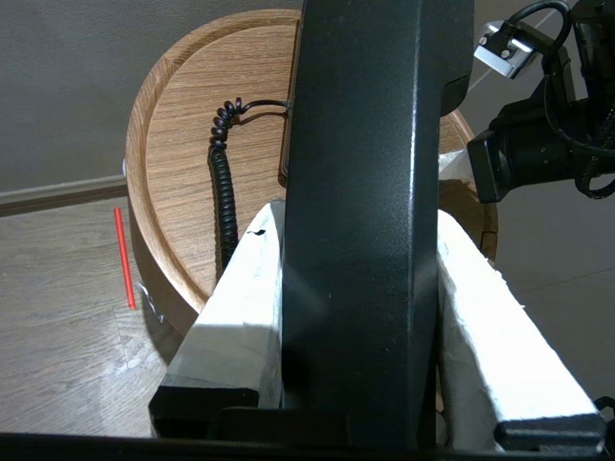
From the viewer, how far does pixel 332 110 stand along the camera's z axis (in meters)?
0.096

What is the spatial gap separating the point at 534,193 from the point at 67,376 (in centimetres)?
105.8

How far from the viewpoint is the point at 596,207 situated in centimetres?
81.8

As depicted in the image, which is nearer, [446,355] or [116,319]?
[446,355]

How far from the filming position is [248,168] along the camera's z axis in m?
0.411

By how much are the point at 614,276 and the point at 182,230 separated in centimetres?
86.1

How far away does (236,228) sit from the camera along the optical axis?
0.370 meters

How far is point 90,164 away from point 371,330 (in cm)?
90.1

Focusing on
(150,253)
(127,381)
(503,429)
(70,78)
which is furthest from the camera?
(127,381)

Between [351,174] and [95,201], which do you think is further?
[95,201]

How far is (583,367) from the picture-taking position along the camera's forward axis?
926 millimetres

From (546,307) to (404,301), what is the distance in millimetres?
1056

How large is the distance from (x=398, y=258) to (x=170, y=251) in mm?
310

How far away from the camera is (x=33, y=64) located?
56.4 centimetres

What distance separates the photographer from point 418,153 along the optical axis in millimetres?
88

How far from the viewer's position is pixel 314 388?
8.6 centimetres

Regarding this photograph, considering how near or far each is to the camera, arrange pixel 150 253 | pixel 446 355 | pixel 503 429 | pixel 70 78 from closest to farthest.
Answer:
1. pixel 503 429
2. pixel 446 355
3. pixel 150 253
4. pixel 70 78

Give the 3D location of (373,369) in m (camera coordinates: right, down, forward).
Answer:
(0.013, 0.028, 0.082)

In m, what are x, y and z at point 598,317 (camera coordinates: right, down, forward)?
(0.620, 0.187, 0.870)

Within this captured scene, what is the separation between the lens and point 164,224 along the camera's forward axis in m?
0.366

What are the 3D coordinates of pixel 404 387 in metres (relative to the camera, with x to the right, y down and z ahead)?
(0.019, 0.030, 0.079)

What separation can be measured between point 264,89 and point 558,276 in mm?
811

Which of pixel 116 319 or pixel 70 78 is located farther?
pixel 116 319
